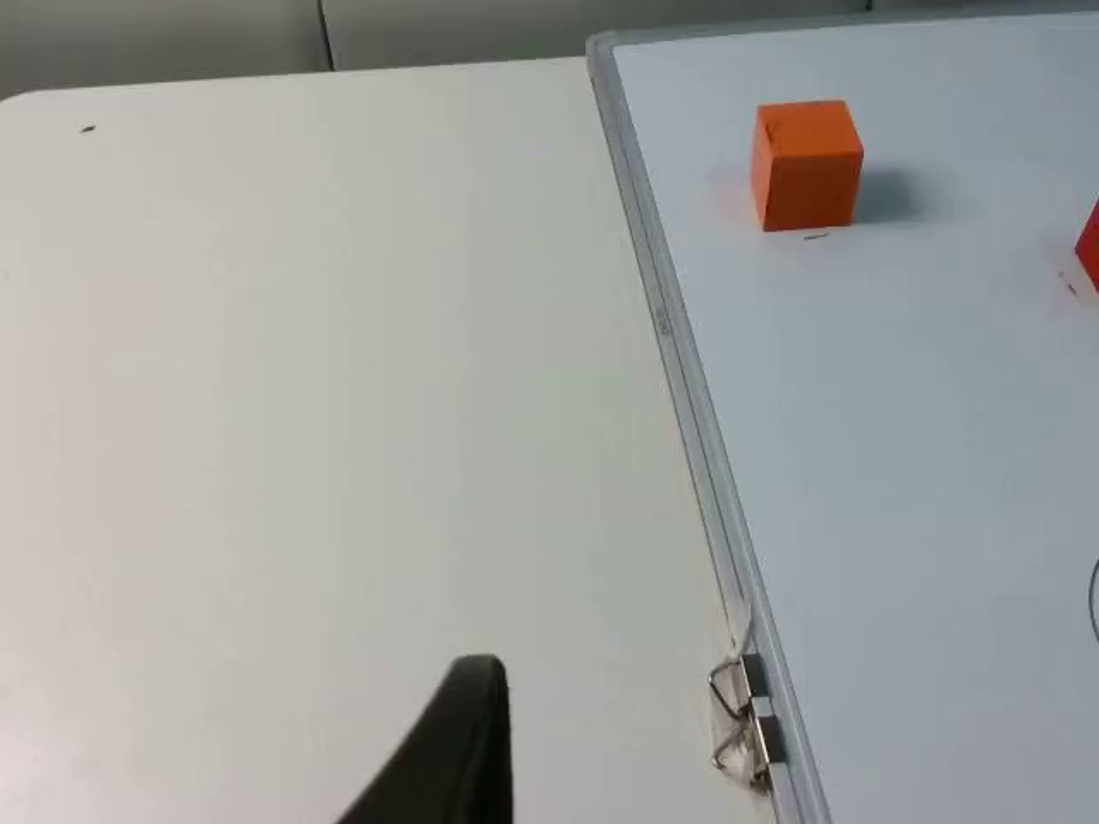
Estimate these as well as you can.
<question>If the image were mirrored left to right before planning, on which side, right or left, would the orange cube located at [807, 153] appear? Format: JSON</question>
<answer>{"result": "left"}</answer>
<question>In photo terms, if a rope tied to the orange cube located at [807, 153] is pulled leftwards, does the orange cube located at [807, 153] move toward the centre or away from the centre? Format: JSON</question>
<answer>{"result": "toward the centre"}</answer>
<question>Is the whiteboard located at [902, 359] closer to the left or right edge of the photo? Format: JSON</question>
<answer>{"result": "right"}</answer>
